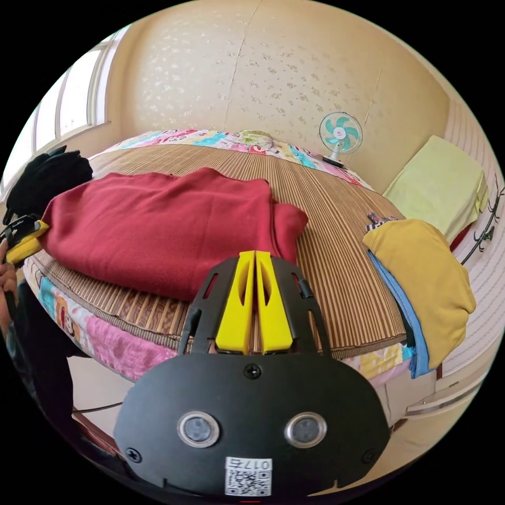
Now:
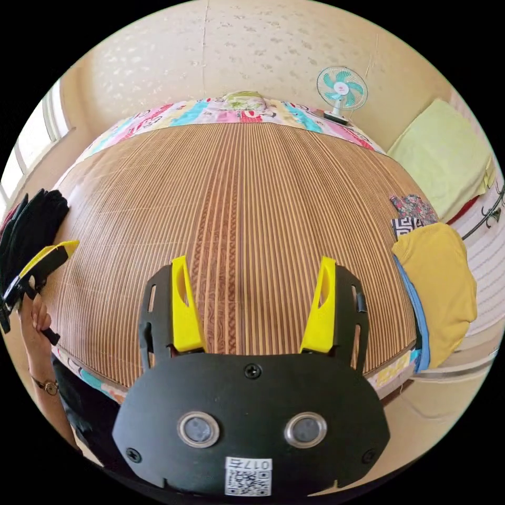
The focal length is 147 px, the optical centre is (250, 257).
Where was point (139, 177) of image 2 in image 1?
[158, 168]
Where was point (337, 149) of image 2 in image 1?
[325, 180]
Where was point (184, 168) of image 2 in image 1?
[194, 170]
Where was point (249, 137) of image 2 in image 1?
[250, 162]
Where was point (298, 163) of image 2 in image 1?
[285, 181]
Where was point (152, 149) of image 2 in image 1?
[173, 156]
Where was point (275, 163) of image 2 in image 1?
[265, 178]
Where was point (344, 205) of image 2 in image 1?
[318, 210]
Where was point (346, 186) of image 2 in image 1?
[324, 201]
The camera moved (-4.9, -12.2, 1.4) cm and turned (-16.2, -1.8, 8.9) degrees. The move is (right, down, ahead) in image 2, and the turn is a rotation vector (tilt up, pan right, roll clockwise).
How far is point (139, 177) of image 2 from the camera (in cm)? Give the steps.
In image 1: (158, 168)
Lens distortion: too large to triangulate
Depth: about 27.4 cm
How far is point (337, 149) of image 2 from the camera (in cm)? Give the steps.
In image 1: (325, 180)
Lens distortion: too large to triangulate
Depth: about 40.9 cm
